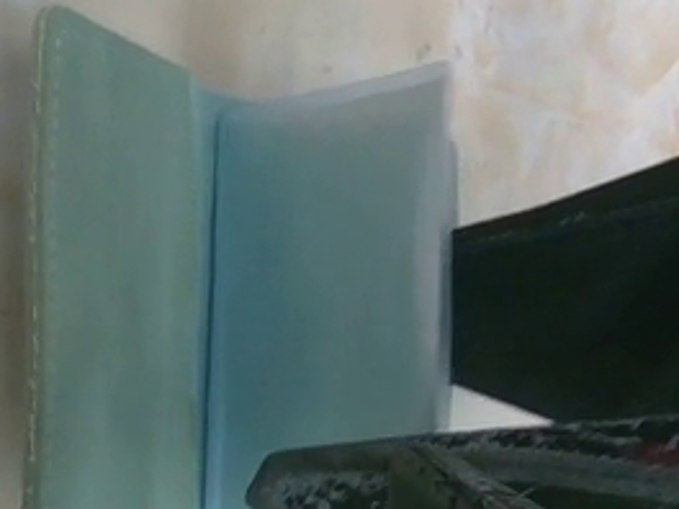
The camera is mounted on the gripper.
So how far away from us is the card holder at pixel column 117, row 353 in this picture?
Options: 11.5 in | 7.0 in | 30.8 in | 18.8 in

7.0 in

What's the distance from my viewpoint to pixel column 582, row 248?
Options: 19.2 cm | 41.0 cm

19.2 cm

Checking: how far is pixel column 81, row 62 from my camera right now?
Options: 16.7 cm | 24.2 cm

16.7 cm

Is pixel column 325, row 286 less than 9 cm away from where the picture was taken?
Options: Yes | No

No

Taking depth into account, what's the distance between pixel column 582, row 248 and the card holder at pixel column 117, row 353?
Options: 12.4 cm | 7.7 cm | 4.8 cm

7.7 cm

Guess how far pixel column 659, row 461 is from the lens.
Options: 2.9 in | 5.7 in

5.7 in

